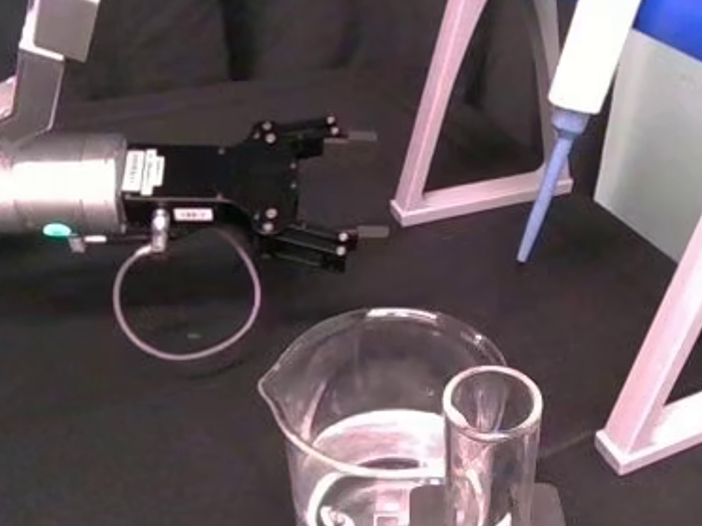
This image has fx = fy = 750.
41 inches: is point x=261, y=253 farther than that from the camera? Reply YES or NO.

NO

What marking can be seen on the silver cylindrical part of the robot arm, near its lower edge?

There is a small green oval marking on it.

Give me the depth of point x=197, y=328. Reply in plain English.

19.6 inches.

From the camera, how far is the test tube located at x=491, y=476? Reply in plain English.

Its depth is about 5.2 inches.

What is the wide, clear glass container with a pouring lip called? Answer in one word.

Beaker

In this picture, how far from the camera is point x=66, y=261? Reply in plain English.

The camera is 22.4 inches from point x=66, y=261.

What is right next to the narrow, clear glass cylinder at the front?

A wide glass beaker

